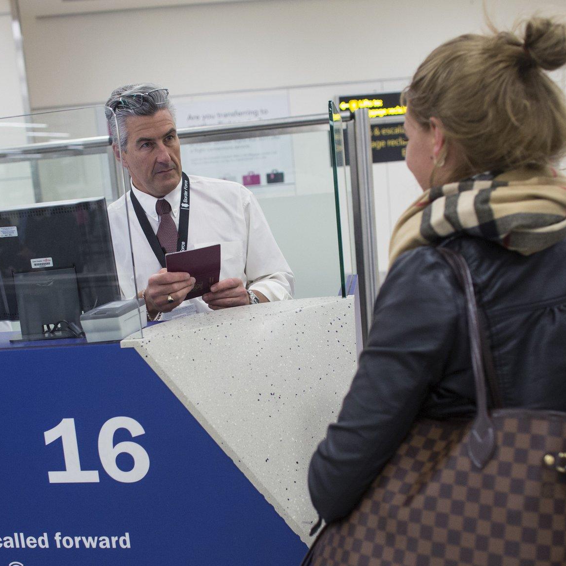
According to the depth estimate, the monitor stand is 5.1 feet from the camera.
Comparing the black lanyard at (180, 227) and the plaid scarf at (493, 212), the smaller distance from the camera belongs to the plaid scarf.
